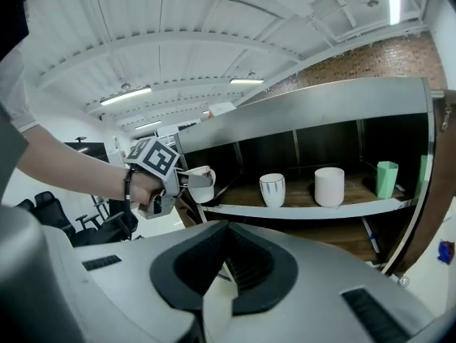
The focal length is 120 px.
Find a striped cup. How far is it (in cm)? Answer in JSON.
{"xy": [272, 188], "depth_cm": 33.9}
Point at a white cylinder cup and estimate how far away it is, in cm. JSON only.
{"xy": [329, 187], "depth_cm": 26.9}
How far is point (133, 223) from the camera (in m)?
1.10
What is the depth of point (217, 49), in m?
2.02
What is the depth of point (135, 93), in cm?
196.4
